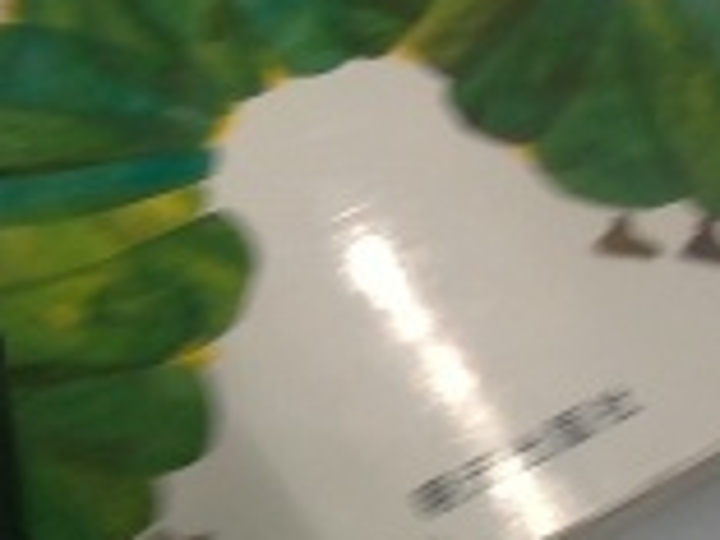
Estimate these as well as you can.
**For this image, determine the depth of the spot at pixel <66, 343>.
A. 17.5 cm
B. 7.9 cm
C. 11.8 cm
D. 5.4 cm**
C

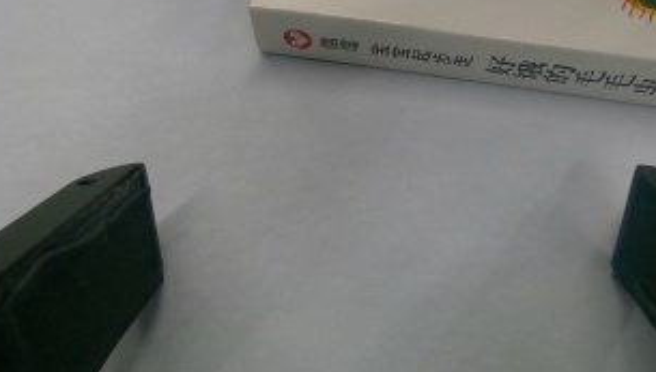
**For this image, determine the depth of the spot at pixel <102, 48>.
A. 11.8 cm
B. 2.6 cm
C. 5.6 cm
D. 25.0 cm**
A

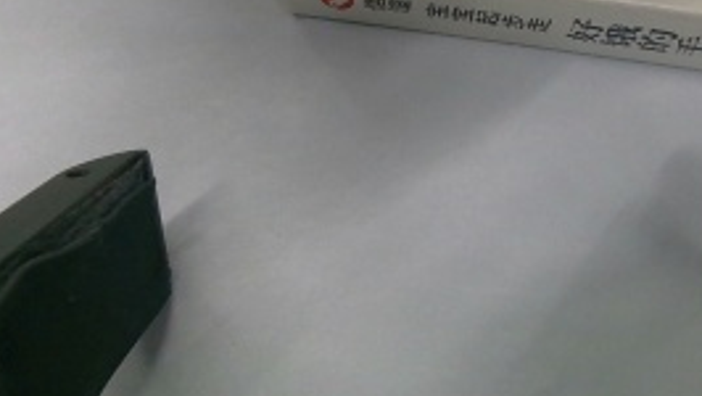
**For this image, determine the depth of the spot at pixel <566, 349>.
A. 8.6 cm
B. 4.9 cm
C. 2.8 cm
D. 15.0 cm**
A

